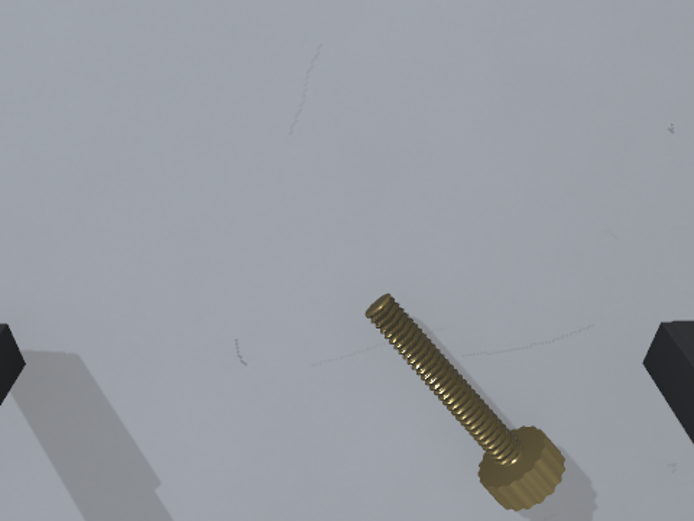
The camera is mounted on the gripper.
A string stretched from the bolt at 512,459 to pixel 474,304 would measure 2.8 cm.
The range from the camera to pixel 153,48 is 9.7 cm.
The distance separating pixel 146,193 and pixel 86,275 is roughly 1.8 cm.
Measured point to point, pixel 599,191 and pixel 631,285 are 1.9 cm apart.
The bolt at 512,459 is at a depth of 9.7 cm.
From the lens, pixel 242,271 is about 10.0 cm away.
The range from the camera to pixel 631,285 is 10.9 cm.
